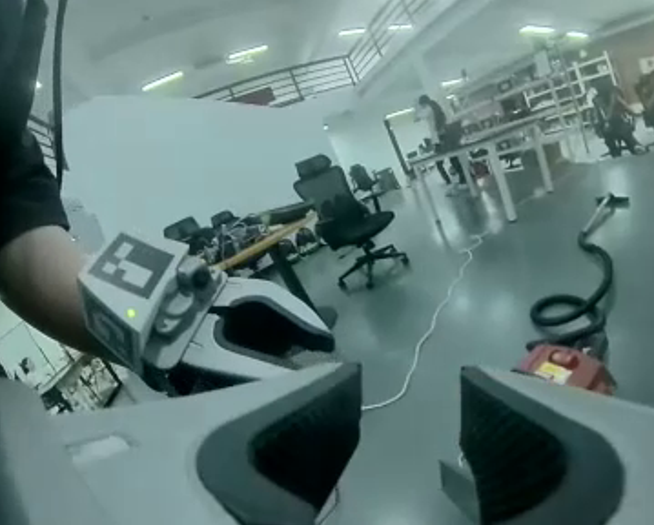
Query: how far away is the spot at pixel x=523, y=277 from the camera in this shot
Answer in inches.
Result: I'd estimate 48.4 inches.
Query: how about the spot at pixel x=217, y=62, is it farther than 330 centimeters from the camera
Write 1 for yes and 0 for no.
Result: 1
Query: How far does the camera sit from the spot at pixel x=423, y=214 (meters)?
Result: 3.313 meters or so.
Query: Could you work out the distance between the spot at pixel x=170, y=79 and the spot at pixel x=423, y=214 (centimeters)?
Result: My estimate is 727.1 centimeters.
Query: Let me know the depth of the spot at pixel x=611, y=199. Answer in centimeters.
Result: Around 119.8 centimeters.
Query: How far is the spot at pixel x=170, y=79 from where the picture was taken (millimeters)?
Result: It's 6106 millimeters away.
